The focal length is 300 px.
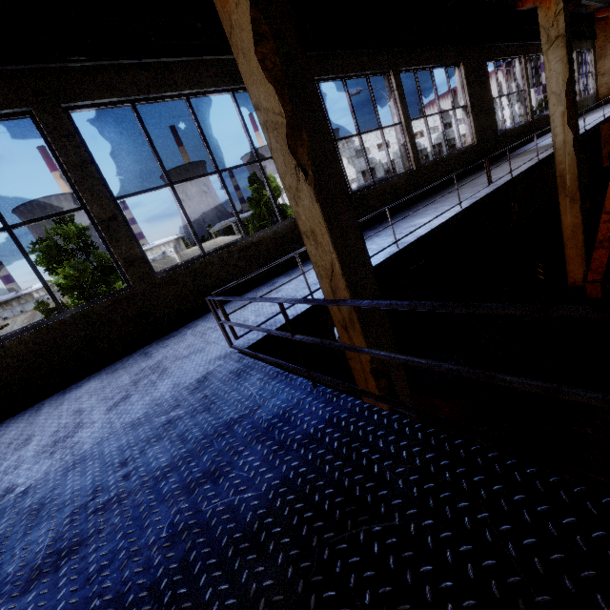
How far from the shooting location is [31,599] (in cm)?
136

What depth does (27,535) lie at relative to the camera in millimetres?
1763

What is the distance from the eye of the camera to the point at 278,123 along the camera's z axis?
9.68ft

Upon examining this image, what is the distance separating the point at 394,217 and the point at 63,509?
8.07 meters

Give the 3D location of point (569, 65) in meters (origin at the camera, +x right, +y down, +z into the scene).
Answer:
(6.48, -5.87, 7.47)

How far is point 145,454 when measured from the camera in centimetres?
209

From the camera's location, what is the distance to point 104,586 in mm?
1284

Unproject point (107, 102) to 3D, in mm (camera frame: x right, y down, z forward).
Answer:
(-2976, -3048, 4590)

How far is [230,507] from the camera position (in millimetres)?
1422

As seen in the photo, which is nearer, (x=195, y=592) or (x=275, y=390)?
(x=195, y=592)

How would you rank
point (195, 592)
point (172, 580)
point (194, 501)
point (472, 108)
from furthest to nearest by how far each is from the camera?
1. point (472, 108)
2. point (194, 501)
3. point (172, 580)
4. point (195, 592)

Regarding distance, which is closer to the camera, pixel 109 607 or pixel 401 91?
pixel 109 607

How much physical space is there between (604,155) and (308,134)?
2990cm

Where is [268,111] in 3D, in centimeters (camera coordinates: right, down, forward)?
(-36, -189, 298)

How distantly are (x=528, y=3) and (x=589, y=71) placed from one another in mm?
20016

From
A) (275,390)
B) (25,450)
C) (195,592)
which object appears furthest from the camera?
(25,450)

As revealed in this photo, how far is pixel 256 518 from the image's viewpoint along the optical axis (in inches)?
51.8

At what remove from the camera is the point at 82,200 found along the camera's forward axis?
4.45 m

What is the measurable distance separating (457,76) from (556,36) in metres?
3.63

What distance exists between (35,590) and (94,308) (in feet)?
12.7

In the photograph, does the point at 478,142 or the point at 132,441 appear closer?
the point at 132,441

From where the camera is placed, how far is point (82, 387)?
411cm

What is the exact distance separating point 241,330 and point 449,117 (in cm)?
6213
